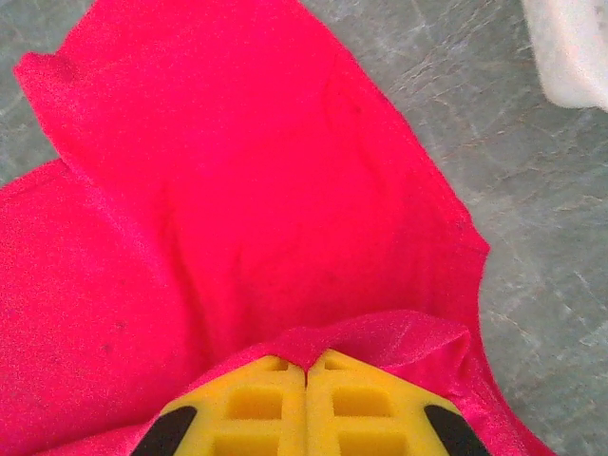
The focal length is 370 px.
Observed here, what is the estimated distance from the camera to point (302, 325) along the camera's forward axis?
23.8 centimetres

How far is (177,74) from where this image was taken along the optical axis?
250mm

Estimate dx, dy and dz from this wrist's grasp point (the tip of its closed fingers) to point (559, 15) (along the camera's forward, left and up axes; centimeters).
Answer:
(2.7, -8.2, 10.4)

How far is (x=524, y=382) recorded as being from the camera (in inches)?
8.45

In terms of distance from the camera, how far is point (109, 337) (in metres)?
0.259

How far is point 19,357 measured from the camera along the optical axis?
0.281 metres

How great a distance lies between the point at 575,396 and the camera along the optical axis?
209 mm

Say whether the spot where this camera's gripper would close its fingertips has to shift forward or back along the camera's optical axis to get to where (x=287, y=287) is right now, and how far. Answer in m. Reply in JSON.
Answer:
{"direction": "forward", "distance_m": 0.147}

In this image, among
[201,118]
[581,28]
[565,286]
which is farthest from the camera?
[201,118]

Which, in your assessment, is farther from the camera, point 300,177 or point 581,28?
point 300,177

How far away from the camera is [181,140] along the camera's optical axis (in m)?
0.248

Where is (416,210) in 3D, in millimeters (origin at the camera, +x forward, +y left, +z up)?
(224, -66, 9)

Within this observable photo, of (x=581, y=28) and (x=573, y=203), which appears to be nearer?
(x=581, y=28)

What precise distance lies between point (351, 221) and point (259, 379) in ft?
0.547

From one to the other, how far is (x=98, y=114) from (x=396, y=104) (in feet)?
0.659

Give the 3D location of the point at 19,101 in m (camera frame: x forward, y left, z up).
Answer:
(0.288, 0.226, 0.097)

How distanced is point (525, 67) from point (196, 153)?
21.1 cm

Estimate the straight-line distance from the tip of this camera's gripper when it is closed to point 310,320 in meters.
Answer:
0.146

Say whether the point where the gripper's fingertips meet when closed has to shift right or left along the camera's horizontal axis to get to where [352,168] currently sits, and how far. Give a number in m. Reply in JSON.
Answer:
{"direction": "right", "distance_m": 0.027}

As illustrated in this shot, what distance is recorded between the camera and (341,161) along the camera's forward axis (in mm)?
231

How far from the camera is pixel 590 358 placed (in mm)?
208

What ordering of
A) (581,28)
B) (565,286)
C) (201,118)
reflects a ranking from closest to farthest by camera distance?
(581,28)
(565,286)
(201,118)

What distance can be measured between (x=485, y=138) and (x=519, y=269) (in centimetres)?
8.0

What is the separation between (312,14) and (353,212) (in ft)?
0.421

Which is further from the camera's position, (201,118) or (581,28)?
(201,118)

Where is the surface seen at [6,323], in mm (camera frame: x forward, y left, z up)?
(282, 232, -76)

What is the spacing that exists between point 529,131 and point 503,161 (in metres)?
0.022
